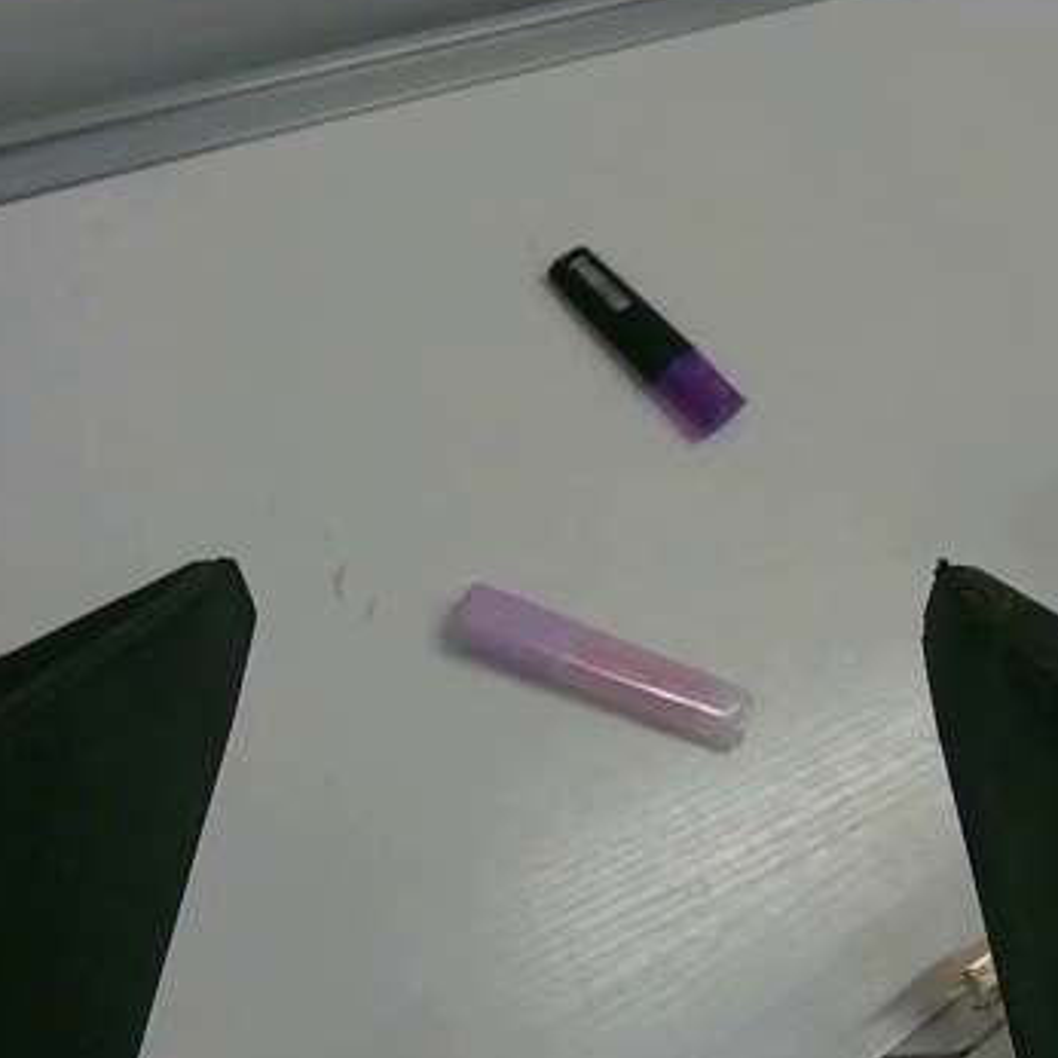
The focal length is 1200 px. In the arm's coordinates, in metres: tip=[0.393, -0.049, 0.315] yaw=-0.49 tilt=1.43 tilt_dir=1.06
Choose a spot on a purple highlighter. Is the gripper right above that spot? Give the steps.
Purple highlighter: at (649, 344)
Spot straight below the gripper: (472, 973)
Gap right in the image ~ 0.061 m
Gap up in the image ~ 0.251 m
Image right, in the arm's axes = (cos(yaw), sin(yaw)) = (cos(-0.49), sin(-0.49)) = (0.882, -0.471)
Image up, in the arm's axes = (-sin(yaw), cos(yaw)) = (0.471, 0.882)
Move = gap right * image right + gap up * image up = 0.061 * (0.882, -0.471) + 0.251 * (0.471, 0.882) = (0.172, 0.193) m
Goal = tip + move = (0.393, -0.049) + (0.172, 0.193) = (0.565, 0.144) m
Length of the move = sqrt(0.172**2 + 0.193**2) = 0.259 m
Lined up (within 0.02 m)? 0.259 >= 0.02, so no
